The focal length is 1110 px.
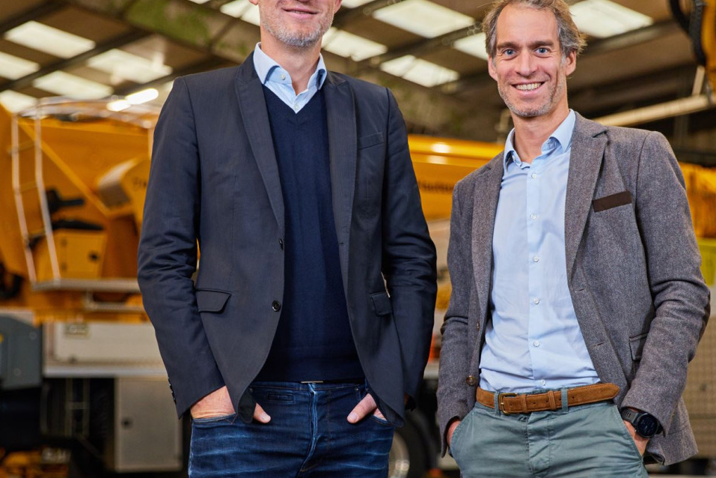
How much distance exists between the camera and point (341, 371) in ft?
8.02

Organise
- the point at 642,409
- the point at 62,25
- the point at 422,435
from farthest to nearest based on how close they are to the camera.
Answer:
the point at 62,25
the point at 422,435
the point at 642,409

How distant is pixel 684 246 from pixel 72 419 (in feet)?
22.3

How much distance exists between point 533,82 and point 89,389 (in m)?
6.67

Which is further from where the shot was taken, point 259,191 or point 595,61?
point 595,61

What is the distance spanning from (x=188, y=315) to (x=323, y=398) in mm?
349

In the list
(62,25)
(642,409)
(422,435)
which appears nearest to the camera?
(642,409)

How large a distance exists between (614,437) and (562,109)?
0.77 m

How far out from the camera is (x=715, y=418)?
18.3 feet

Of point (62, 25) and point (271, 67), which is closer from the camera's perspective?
point (271, 67)

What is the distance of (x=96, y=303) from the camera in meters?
9.10

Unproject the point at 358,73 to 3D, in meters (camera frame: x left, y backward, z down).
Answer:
(-0.01, -18.50, -2.77)

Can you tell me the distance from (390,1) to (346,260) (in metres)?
14.3

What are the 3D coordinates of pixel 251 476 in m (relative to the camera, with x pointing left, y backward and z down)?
(0.23, -2.37, 0.51)

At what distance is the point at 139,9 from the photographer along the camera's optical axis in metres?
15.6

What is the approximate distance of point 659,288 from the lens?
2385mm

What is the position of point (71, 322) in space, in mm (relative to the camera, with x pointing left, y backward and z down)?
(2107, -8209, 614)

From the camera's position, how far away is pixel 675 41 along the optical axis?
56.1 feet

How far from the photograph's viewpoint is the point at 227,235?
242 centimetres

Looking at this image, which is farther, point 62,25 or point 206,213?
point 62,25

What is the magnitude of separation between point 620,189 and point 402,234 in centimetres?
53

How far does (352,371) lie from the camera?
246 cm

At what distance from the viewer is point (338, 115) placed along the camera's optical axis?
256cm
